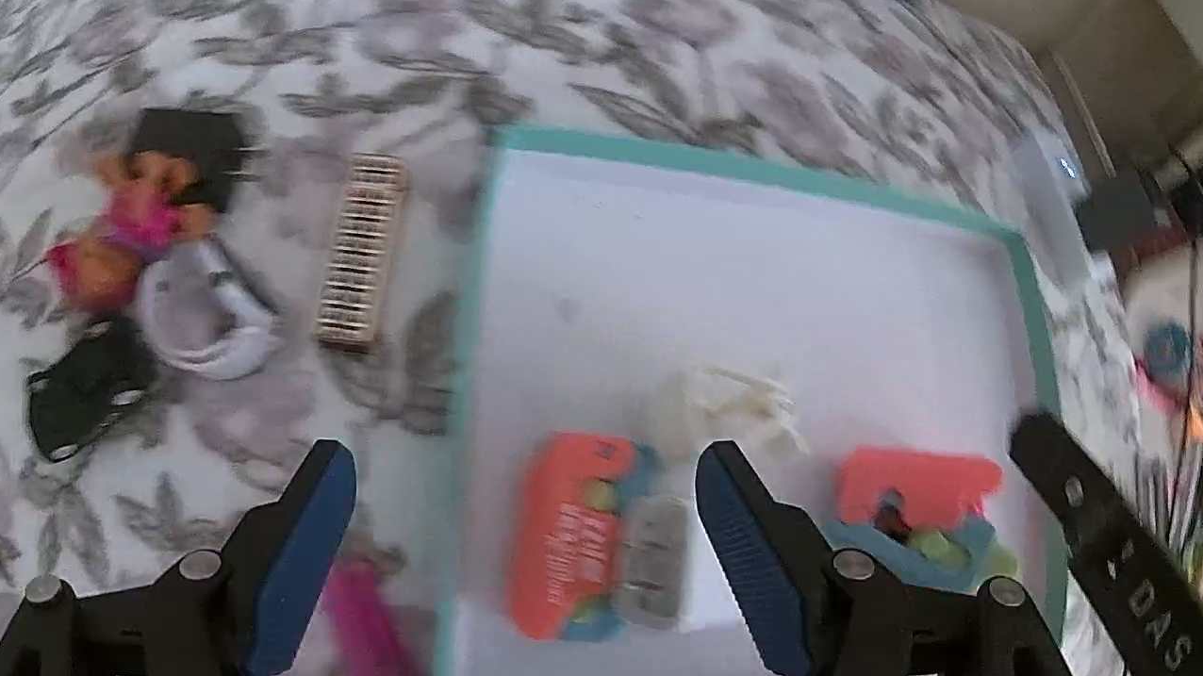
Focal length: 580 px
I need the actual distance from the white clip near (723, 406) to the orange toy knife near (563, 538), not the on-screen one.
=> The white clip near (723, 406) and the orange toy knife near (563, 538) sit about 6.4 cm from each other.
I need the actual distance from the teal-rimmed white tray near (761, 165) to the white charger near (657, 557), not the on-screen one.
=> The teal-rimmed white tray near (761, 165) and the white charger near (657, 557) sit about 16.2 cm from each other.
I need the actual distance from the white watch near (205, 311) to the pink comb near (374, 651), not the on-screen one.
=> The white watch near (205, 311) and the pink comb near (374, 651) sit about 14.5 cm from each other.
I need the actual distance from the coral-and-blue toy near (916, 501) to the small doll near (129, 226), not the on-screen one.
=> The coral-and-blue toy near (916, 501) and the small doll near (129, 226) sit about 30.7 cm from each other.
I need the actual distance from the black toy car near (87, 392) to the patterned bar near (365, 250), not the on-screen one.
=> The black toy car near (87, 392) and the patterned bar near (365, 250) sit about 12.3 cm from each other.
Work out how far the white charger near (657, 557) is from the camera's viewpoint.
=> Relative to the camera, the white charger near (657, 557) sits at a depth of 15.6 cm.
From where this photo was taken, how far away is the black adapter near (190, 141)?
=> From the lens, the black adapter near (190, 141) is about 21.0 cm away.
